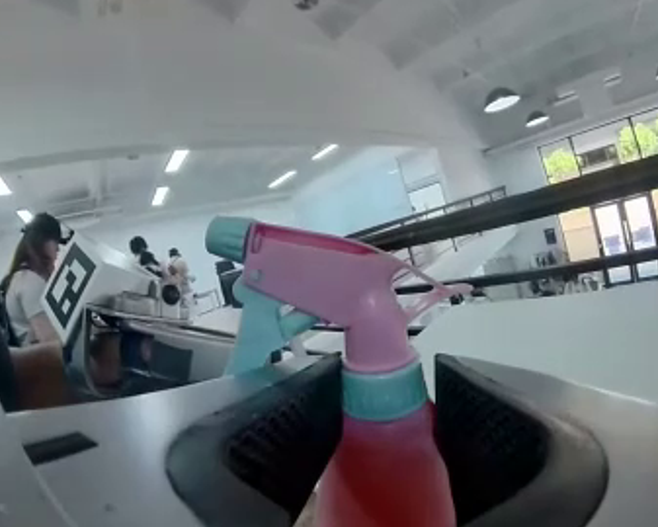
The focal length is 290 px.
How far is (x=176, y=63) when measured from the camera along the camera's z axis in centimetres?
243.5

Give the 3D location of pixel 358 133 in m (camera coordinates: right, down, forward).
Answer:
(0.373, -1.837, 3.913)

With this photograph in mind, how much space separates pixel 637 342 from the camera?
1.129 feet

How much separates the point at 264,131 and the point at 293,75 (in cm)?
91.7

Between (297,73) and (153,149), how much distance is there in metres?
1.958

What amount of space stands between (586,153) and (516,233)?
101.89 inches

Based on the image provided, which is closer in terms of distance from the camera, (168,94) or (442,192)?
(168,94)

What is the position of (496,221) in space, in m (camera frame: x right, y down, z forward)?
(0.504, -0.118, 0.788)

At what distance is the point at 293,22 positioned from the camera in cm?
310.7

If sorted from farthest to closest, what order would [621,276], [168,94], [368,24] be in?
[621,276] > [368,24] > [168,94]

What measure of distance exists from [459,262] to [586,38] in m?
5.163

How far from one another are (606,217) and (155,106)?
856.9 centimetres

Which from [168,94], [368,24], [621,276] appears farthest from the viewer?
[621,276]

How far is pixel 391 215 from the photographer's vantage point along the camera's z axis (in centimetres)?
618.1

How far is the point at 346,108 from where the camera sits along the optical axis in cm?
376.1

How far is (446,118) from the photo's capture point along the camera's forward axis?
533.1cm

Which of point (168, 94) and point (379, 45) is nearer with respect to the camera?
point (168, 94)

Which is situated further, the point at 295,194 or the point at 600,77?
the point at 295,194

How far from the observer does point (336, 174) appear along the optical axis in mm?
6757

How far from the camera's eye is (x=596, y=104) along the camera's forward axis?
4021 mm

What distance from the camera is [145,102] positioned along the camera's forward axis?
7.662 ft

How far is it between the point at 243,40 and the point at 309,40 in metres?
1.007

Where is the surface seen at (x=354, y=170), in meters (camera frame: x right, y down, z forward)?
(0.542, -2.112, 6.503)
